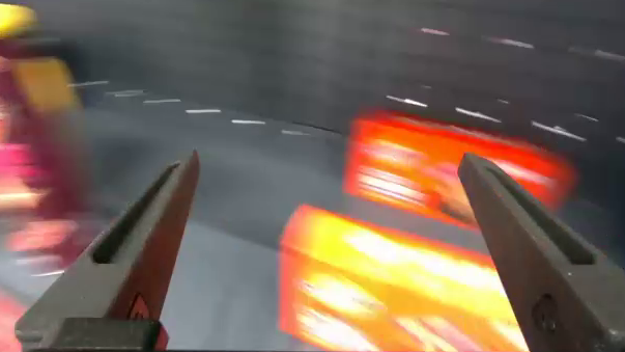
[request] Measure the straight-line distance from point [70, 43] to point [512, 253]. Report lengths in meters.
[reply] Just about 0.630m.
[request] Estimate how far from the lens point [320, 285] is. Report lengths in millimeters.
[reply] Roughly 223mm.
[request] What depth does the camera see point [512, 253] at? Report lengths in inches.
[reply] Around 3.5in.
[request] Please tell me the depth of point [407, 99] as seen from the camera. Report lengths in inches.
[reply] Roughly 16.1in from the viewpoint.
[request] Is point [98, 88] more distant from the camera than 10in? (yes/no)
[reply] yes
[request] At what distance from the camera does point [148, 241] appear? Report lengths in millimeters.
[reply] The camera is 80mm from point [148, 241].
